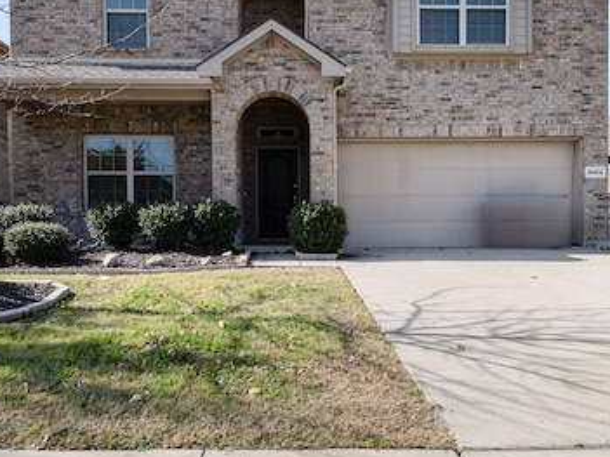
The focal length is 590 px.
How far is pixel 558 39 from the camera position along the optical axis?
13494 millimetres

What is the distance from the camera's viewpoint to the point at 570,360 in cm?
456

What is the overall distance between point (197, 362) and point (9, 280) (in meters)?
4.68

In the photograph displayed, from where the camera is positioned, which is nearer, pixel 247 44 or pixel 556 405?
pixel 556 405

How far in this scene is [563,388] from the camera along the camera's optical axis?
393cm

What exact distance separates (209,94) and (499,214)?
7.00m

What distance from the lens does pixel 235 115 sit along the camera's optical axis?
1175 centimetres

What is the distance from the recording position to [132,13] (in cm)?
1358

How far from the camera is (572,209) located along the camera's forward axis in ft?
45.1

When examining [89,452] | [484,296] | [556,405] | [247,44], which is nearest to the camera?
[89,452]

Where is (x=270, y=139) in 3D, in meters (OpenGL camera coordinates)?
(-0.83, 2.12, -14.29)

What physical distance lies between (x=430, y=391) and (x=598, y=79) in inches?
477

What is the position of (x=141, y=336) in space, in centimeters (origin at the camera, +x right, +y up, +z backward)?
(-137, -91, -497)

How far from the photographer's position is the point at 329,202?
1167 cm

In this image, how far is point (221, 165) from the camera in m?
11.7

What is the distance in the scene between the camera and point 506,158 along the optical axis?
539 inches

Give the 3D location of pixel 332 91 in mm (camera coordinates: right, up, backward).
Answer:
(550, 2690, -11704)

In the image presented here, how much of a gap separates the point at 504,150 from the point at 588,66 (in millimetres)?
2607

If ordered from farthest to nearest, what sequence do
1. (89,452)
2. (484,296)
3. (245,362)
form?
(484,296) → (245,362) → (89,452)

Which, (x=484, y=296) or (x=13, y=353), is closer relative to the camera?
(x=13, y=353)

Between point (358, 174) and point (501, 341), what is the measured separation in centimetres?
872

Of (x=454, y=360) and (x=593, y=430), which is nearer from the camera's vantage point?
(x=593, y=430)

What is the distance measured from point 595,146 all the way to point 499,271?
19.4 ft
